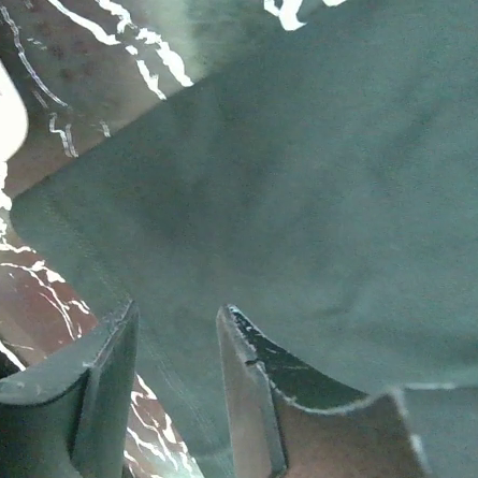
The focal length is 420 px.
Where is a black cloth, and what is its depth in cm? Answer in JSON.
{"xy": [330, 188], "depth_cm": 14.7}
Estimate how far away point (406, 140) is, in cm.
13.2
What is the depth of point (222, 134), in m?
0.153
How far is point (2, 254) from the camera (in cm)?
22.6
